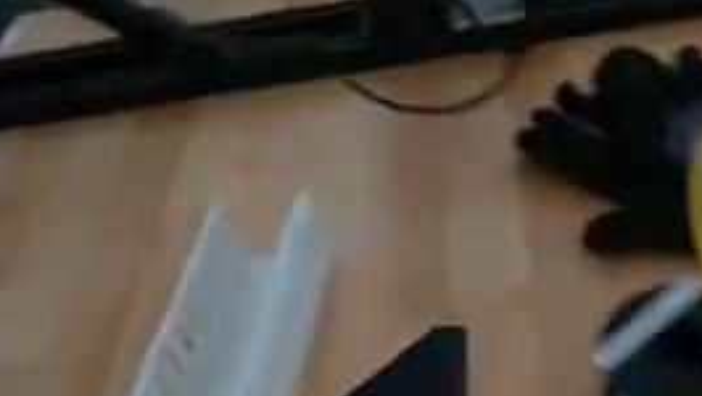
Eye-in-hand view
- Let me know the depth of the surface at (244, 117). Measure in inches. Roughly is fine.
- Roughly 24 inches.
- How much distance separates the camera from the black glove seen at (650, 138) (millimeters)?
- Roughly 452 millimeters.
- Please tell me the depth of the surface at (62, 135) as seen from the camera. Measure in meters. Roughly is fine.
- Roughly 0.65 meters.
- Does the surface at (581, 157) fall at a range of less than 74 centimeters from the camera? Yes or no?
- Yes.
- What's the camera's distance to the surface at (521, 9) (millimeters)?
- Roughly 586 millimeters.
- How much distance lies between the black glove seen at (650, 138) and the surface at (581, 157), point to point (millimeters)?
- Roughly 39 millimeters.
